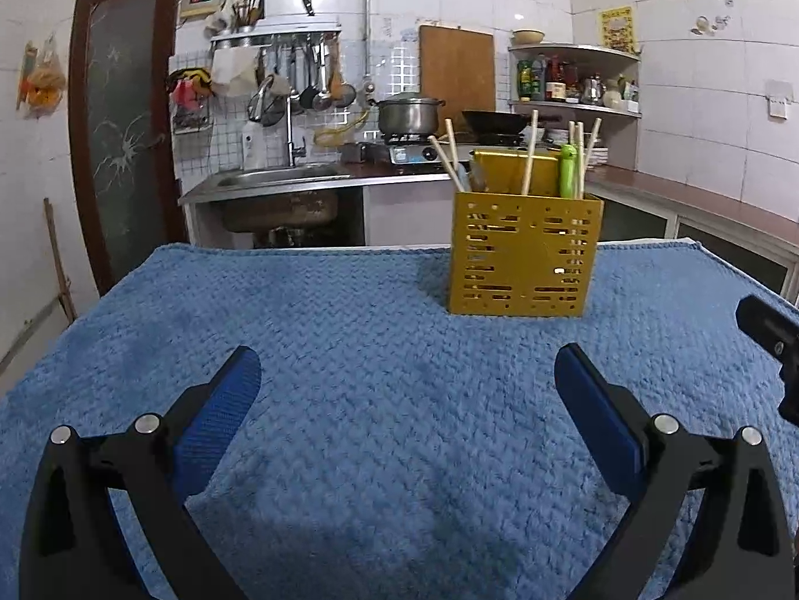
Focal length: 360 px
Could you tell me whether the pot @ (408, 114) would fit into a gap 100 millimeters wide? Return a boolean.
false
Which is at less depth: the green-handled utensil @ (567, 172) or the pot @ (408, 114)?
the green-handled utensil
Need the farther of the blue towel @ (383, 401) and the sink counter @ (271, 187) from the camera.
the sink counter
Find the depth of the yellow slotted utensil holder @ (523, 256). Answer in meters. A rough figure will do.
0.35 meters
